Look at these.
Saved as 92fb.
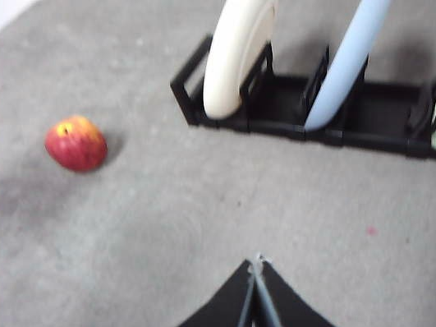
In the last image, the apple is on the left.
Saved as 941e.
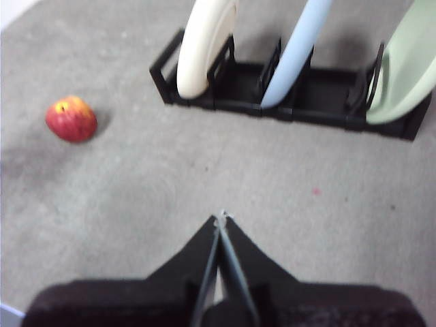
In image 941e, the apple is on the left.
